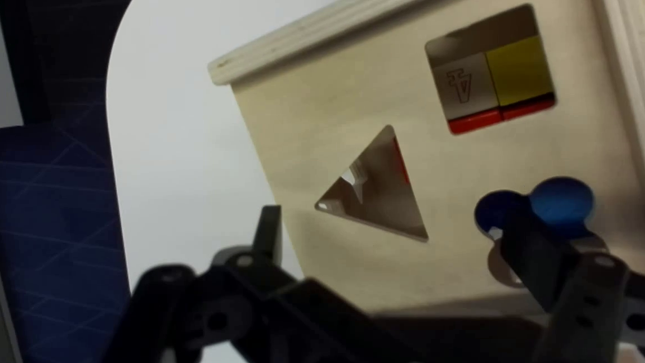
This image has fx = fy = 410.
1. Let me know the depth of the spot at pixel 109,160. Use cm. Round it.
142 centimeters
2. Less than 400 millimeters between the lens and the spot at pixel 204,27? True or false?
true
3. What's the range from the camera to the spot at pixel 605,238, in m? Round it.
0.15 meters
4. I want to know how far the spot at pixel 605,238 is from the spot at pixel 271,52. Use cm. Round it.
14 centimeters
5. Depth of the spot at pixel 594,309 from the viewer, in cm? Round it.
9 centimeters
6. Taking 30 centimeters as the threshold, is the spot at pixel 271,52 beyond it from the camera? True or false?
false
